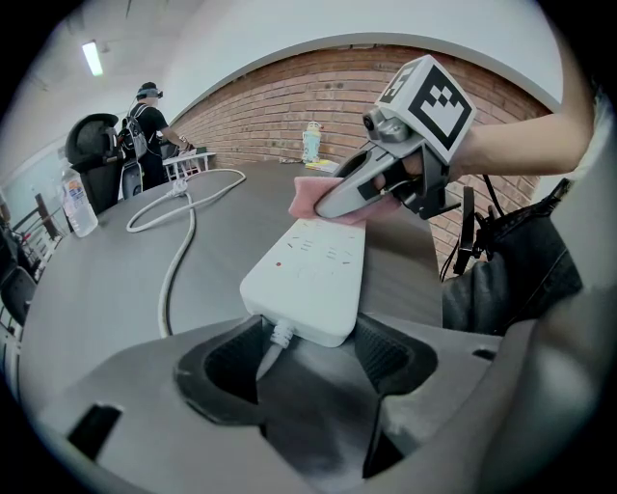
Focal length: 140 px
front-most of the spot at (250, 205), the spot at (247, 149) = spot at (250, 205)
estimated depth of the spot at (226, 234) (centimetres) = 18.7
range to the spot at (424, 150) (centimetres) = 8.6
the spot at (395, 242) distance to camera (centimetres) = 21.7
